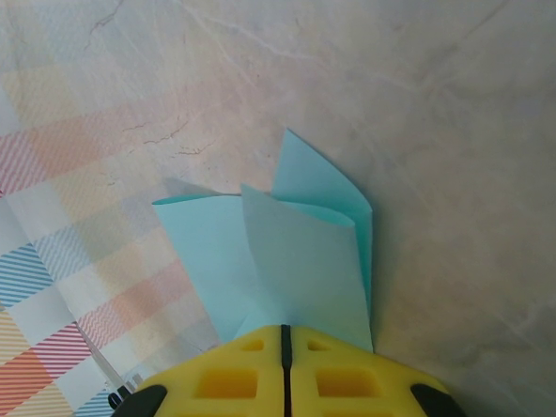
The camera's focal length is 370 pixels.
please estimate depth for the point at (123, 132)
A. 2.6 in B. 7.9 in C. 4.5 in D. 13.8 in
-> C
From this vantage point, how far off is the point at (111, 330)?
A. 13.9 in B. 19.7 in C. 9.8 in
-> A
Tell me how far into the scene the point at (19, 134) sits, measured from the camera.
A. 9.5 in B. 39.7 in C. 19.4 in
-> A
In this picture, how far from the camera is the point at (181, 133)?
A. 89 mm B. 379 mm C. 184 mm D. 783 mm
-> A
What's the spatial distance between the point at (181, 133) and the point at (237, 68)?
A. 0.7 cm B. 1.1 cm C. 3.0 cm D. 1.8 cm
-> C
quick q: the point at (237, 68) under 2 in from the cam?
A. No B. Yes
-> A
